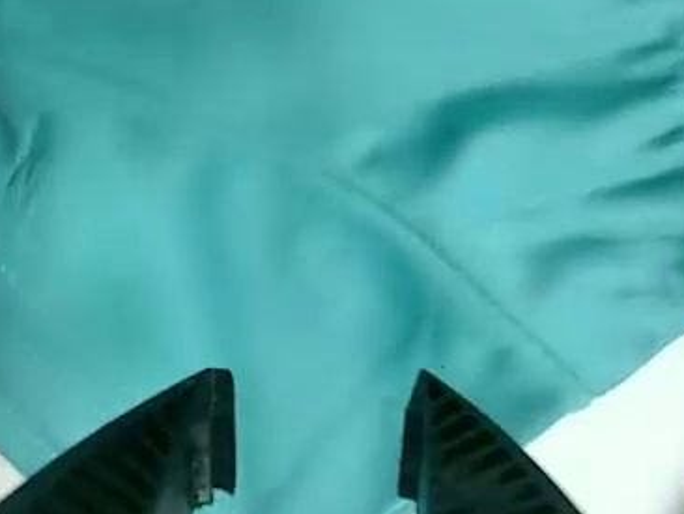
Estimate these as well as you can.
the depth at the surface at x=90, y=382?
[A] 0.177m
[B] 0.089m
A
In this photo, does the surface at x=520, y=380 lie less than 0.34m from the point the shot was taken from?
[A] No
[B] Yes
B
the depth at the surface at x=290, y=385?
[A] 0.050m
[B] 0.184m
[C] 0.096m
B
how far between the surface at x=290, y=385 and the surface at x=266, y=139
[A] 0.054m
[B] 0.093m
A
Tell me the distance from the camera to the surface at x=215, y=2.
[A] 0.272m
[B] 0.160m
B
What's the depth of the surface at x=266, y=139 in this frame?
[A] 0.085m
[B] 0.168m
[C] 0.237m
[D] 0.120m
B
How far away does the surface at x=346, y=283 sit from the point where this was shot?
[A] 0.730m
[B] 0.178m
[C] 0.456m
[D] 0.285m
B
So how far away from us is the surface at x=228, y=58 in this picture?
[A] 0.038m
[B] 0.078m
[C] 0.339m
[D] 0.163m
D
